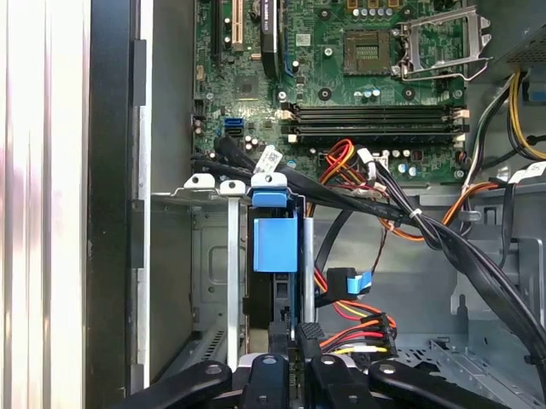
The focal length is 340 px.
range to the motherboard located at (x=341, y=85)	30.5 cm.
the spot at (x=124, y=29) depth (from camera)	15.3 cm.
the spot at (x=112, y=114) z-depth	15.2 cm.
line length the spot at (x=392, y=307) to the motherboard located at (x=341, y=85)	21.0 cm.
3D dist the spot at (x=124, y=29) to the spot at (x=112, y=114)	4.0 cm.
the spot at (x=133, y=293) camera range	15.5 cm.
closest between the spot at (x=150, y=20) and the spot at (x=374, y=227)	The spot at (x=150, y=20).
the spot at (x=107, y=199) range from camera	15.1 cm.
